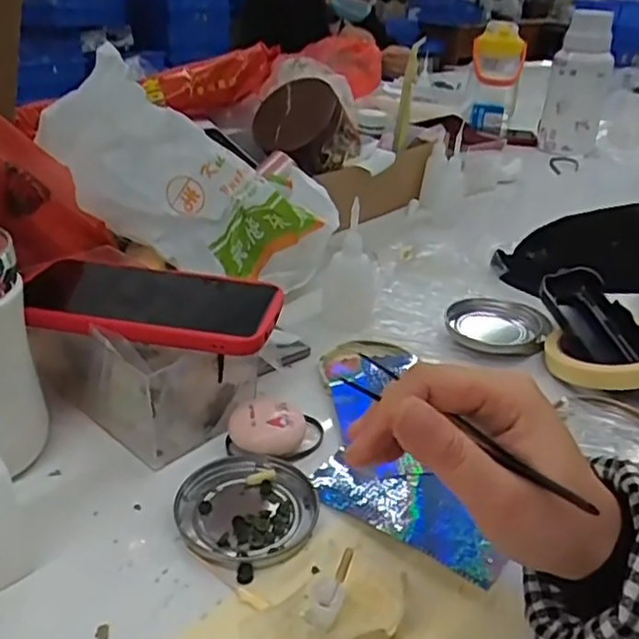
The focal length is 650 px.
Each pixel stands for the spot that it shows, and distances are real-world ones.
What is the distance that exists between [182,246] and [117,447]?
0.591 ft

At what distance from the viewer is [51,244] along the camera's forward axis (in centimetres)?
47.4

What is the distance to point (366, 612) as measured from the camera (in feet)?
0.930

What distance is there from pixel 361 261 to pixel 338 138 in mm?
244

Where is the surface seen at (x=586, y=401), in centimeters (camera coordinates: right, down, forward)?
(19.5, 6.0, 47.8)

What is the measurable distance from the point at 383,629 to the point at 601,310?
1.187 ft

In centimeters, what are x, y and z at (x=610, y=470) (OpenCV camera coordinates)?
(13.0, 6.7, 29.0)

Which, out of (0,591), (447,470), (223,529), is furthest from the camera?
(223,529)

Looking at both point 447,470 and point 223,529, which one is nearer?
point 447,470

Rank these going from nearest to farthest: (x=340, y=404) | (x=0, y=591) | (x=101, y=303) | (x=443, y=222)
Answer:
(x=0, y=591) → (x=340, y=404) → (x=101, y=303) → (x=443, y=222)

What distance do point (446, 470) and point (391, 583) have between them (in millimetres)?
80

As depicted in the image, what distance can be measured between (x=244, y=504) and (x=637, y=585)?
0.214 metres

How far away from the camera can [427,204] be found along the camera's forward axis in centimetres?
87.4

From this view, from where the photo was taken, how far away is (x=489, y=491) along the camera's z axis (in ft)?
0.823

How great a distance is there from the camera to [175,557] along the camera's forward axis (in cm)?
34.2

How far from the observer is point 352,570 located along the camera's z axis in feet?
0.994

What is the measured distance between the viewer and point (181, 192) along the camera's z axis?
51.2cm

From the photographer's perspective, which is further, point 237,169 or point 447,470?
point 237,169

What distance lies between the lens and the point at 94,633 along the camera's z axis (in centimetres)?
30.4

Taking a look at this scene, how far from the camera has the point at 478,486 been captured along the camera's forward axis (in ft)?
0.823

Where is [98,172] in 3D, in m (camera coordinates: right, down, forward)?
(-0.169, -0.113, 0.500)

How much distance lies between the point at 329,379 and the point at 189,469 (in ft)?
0.434

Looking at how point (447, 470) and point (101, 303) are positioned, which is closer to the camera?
point (447, 470)
